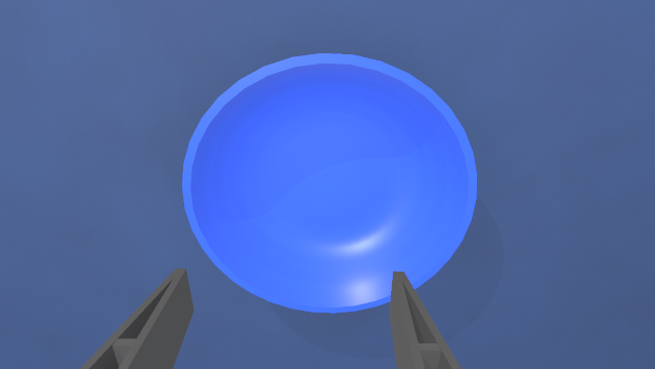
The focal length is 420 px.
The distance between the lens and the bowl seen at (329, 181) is 16.8 cm.
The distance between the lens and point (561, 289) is 19.8 cm.
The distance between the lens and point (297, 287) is 17.6 cm.
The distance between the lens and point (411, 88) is 13.2 cm.
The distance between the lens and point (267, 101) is 14.6 cm.
